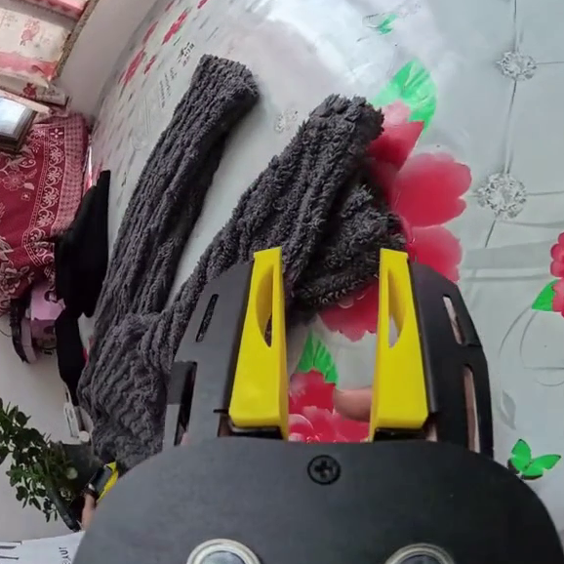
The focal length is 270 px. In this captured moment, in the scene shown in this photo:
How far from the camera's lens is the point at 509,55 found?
0.107 meters

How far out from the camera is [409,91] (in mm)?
162

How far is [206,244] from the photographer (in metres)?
0.315

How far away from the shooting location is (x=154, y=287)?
0.357m

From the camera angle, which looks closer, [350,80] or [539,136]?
[539,136]

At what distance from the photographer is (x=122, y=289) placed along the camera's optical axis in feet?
1.424

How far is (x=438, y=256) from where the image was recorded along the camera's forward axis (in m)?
0.152

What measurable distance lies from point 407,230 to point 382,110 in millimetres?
100

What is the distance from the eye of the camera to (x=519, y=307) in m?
0.118

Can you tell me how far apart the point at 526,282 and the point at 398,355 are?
0.116 m

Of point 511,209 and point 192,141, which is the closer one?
point 511,209

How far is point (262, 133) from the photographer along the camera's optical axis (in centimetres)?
26.4

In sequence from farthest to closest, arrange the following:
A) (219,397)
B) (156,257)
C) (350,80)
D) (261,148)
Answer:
(156,257)
(261,148)
(350,80)
(219,397)

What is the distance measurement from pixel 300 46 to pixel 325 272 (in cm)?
26.5

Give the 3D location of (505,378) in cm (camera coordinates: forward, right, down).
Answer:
(12.1, 12.8, 6.0)

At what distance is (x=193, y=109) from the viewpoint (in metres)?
0.340

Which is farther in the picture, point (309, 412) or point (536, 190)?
point (309, 412)

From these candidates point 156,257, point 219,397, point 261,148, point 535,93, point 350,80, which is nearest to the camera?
point 219,397

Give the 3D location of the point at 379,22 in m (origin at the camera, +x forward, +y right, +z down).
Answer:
(0.175, 0.085, -0.245)

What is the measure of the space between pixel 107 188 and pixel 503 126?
87.7 cm

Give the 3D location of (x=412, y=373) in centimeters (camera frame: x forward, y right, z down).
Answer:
(6.7, 3.5, 2.5)

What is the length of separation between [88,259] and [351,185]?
66.4 cm

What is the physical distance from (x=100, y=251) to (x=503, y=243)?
759 millimetres
